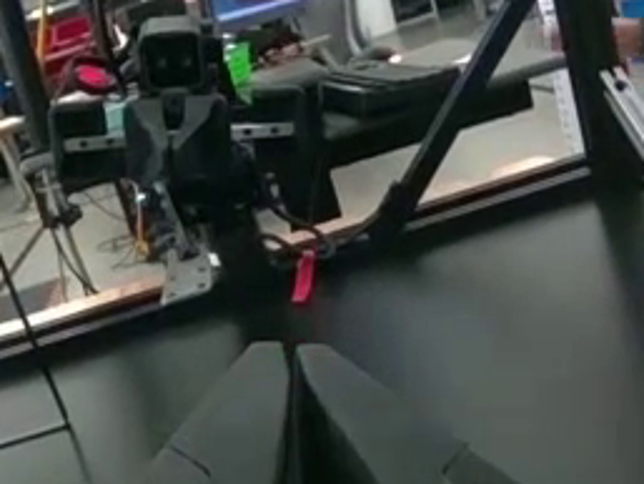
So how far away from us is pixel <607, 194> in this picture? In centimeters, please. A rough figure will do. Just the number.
69
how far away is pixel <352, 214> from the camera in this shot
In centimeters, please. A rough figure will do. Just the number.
74
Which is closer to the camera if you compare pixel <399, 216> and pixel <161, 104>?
pixel <161, 104>
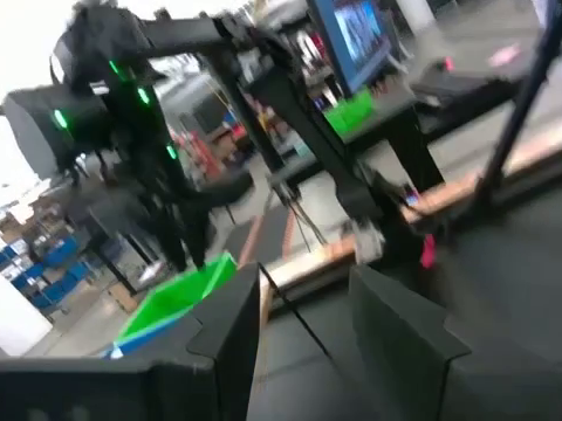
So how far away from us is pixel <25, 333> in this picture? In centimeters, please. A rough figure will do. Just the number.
447
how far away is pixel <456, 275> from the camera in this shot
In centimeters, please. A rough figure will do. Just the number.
56
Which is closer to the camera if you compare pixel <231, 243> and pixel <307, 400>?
pixel <307, 400>
